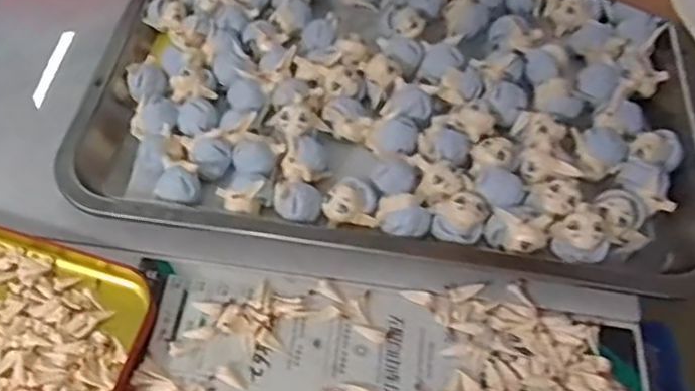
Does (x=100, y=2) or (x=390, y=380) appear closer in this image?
(x=390, y=380)

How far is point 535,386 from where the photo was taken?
31.2 cm

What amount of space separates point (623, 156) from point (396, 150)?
11.8cm

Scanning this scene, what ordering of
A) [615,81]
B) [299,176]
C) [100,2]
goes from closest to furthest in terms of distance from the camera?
[299,176] < [615,81] < [100,2]

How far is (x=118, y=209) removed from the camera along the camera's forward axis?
12.98 inches

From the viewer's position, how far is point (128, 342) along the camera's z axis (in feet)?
0.990

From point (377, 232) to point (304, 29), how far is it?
16.1cm

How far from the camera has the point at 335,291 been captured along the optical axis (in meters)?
0.332

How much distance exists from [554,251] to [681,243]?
0.224 feet

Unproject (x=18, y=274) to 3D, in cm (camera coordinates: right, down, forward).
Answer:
(-17.4, 4.1, 31.5)

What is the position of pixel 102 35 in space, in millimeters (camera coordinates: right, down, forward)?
(-169, -111, 433)

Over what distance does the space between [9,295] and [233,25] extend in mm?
225

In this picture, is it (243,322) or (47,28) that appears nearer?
(243,322)

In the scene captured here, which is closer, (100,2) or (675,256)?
(675,256)

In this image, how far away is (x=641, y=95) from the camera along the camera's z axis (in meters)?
0.425

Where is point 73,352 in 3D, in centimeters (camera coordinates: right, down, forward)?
(-13.2, 7.6, 28.9)

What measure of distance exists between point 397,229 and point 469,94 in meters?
0.105

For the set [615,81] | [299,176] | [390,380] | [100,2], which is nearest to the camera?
[390,380]

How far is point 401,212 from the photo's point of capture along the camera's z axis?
341 millimetres

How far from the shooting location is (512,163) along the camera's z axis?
0.370 meters

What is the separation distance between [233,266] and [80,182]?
0.316 feet

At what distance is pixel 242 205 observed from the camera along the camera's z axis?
1.114 ft

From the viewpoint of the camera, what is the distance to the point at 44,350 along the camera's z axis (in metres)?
0.286
